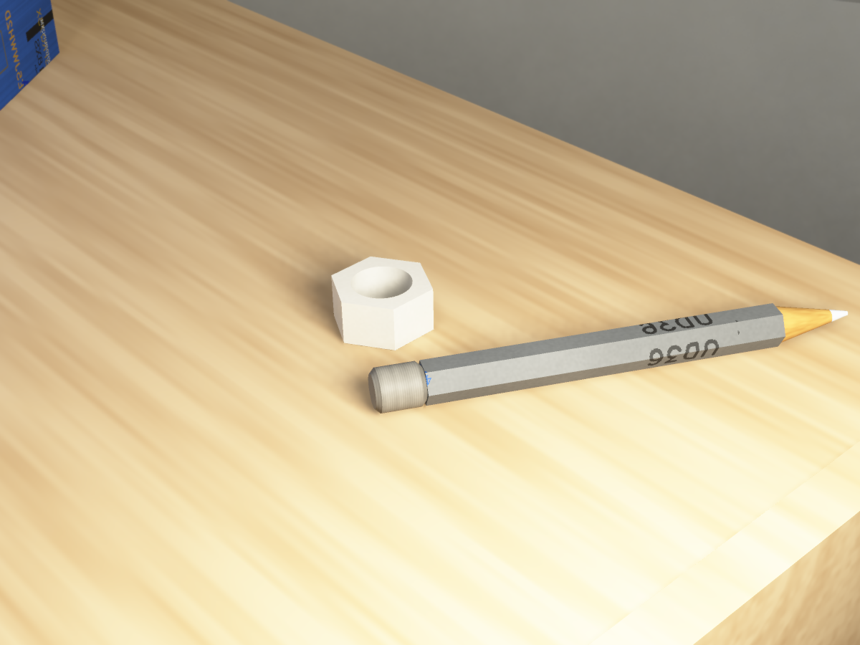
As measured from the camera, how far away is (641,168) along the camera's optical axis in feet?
2.958

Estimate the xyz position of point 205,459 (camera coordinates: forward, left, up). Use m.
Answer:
(0.253, 0.041, -0.025)

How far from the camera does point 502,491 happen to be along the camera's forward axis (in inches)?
9.61

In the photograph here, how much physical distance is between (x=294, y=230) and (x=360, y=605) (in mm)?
127

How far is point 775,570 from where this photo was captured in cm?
22.5

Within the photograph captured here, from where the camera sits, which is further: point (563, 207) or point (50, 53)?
point (50, 53)

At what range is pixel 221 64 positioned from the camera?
0.414 metres

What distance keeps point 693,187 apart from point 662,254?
1.959ft

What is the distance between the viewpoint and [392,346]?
11.09 inches

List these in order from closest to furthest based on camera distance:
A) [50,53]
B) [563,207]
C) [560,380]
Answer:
1. [560,380]
2. [563,207]
3. [50,53]

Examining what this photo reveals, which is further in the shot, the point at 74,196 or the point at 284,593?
the point at 74,196

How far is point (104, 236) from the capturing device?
0.326 m

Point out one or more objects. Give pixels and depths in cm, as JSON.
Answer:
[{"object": "pencil", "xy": [589, 355], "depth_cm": 26.8}]

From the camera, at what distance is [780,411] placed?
0.862ft

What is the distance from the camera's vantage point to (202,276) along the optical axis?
30.9cm

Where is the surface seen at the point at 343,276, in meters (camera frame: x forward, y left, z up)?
(0.288, 0.018, 0.010)

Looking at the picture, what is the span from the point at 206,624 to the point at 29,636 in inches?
1.10

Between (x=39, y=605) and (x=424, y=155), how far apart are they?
6.88 inches
